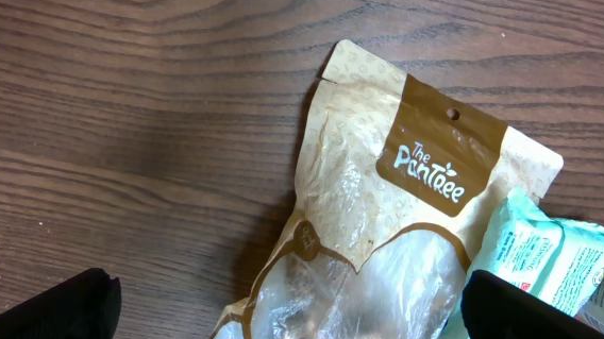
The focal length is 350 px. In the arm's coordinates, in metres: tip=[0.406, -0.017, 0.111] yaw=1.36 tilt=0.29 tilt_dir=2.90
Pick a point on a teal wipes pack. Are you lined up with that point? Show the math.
Teal wipes pack: pixel (552, 255)
Going straight down, the gripper lands at: (275, 191)
Offset right in the image ≈ 0.147 m
Offset up in the image ≈ -0.025 m
Image right, in the arm's axes = (cos(yaw), sin(yaw)) = (cos(1.36), sin(1.36)) = (0.209, 0.978)
Image up, in the arm's axes = (-sin(yaw), cos(yaw)) = (-0.978, 0.209)
Move = offset right × image right + offset up × image up = 0.147 × (0.209, 0.978) + (-0.025) × (-0.978, 0.209) = (0.055, 0.139) m
Target = tip + move = (0.406, -0.017) + (0.055, 0.139) = (0.461, 0.122) m
Distance to move = √(0.055² + 0.139²) = 0.149 m
Lined up (within 0.02 m)? 0.149 ≥ 0.02, so no
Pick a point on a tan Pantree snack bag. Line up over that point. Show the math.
Tan Pantree snack bag: pixel (413, 163)
Going straight down, the gripper lands at: (275, 191)
Offset right in the image ≈ 0.073 m
Offset up in the image ≈ 0.023 m
Image right, in the arm's axes = (cos(yaw), sin(yaw)) = (cos(1.36), sin(1.36)) = (0.209, 0.978)
Image up, in the arm's axes = (-sin(yaw), cos(yaw)) = (-0.978, 0.209)
Move = offset right × image right + offset up × image up = 0.073 × (0.209, 0.978) + 0.023 × (-0.978, 0.209) = (-0.007, 0.076) m
Target = tip + move = (0.406, -0.017) + (-0.007, 0.076) = (0.399, 0.059) m
Distance to move = √((-0.007)² + 0.076²) = 0.076 m
Already lined up (within 0.02 m)? 0.076 ≥ 0.02, so no
